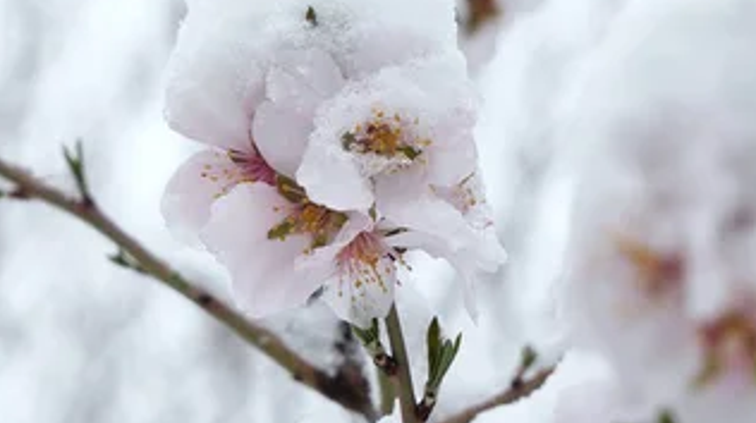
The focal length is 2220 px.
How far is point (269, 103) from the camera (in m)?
0.332
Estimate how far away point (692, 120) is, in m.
0.254
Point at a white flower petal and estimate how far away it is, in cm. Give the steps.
Location: (259, 252)
Endpoints: (230, 192), (293, 307)
Size in the image = √((293 − 230)² + (307 − 192)²) = 131 px
Physical size ≈ 2.0 cm
Depth = focal length × physical size ÷ size in the image = 2220 × 2.0 ÷ 131 = 33.9 cm
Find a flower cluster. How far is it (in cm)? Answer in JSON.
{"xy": [326, 111], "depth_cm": 32.8}
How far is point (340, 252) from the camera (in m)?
0.339
